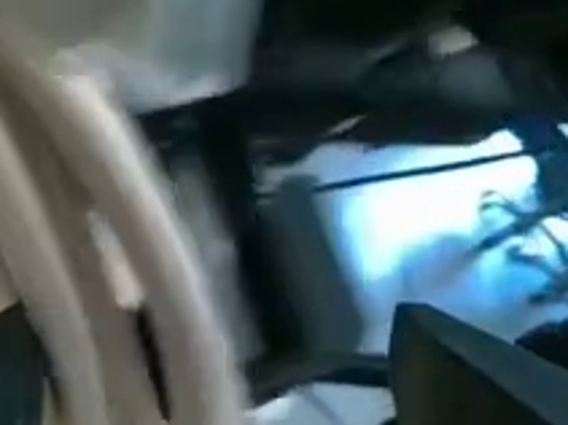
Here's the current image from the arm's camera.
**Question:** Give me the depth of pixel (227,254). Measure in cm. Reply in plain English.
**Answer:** Relative to the camera, pixel (227,254) sits at a depth of 18.0cm.

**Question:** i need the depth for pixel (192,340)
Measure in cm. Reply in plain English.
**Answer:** The camera is separated from pixel (192,340) by 11.7cm.

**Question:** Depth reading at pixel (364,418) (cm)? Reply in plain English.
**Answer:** Pixel (364,418) lies at roughly 77.0cm from the camera.

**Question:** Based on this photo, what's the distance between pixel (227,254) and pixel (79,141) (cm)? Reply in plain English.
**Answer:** The distance of pixel (227,254) from pixel (79,141) is about 7.7cm.

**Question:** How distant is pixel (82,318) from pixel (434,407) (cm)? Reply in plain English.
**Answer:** As the crow flies, pixel (434,407) to pixel (82,318) is 4.5cm.

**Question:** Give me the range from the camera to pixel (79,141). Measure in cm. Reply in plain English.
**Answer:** Seen from the camera, pixel (79,141) lies at a depth of 10.7cm.

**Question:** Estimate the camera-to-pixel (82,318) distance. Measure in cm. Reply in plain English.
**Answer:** The camera sees pixel (82,318) at a depth of 11.2cm.

